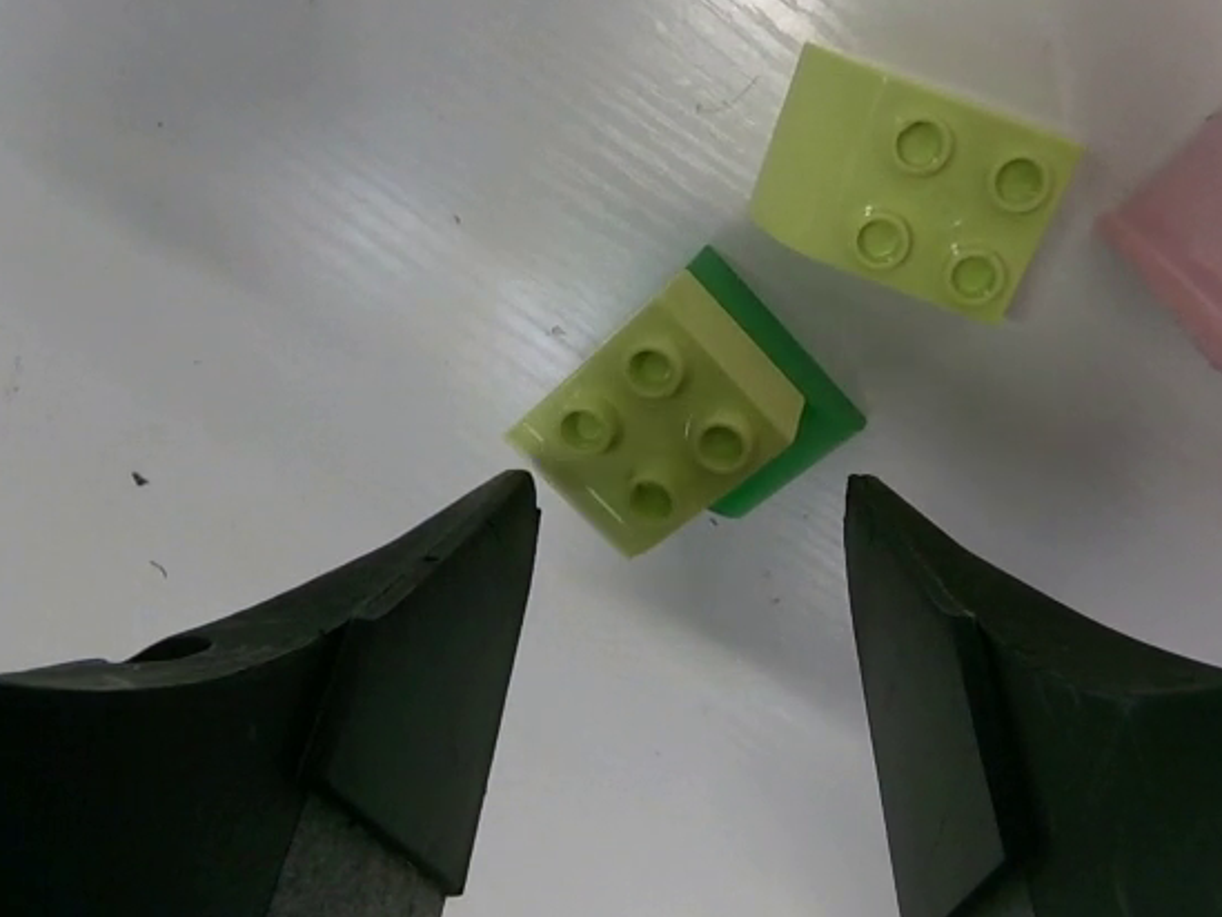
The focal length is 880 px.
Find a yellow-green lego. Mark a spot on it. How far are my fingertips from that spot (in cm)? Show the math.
Where the fingertips would meet: at (686, 493), depth ≈ 14.9 cm
Yellow-green lego: at (902, 185), depth ≈ 13.8 cm
Ahead = object depth - fingertip depth = 13.8 - 14.9 = -1.1 cm
Right of the fingertips ≈ 3.4 cm
Down from the fingertips ≈ -5.0 cm
Distance = √(ahead² + right² + down²) = √((-1.1)² + 3.4² + (-5.0)²) = 6.1 cm
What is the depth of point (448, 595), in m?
0.104
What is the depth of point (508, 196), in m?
0.171
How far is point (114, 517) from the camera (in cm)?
22.3
